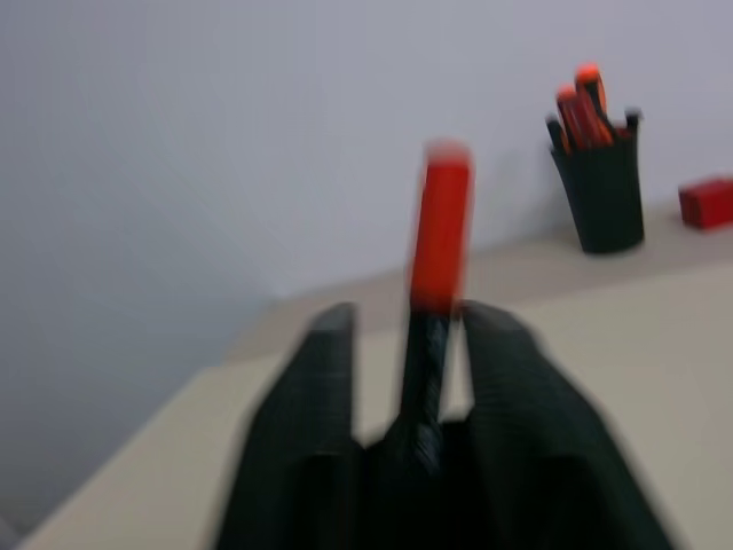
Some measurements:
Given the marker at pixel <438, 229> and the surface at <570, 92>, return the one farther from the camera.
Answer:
The surface at <570, 92>
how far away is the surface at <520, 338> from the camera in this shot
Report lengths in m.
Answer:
0.078 m
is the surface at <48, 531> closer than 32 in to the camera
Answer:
Yes
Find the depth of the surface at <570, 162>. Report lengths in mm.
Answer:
454 mm
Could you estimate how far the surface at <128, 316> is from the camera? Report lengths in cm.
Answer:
82.4 cm
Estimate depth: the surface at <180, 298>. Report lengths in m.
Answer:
0.789 m
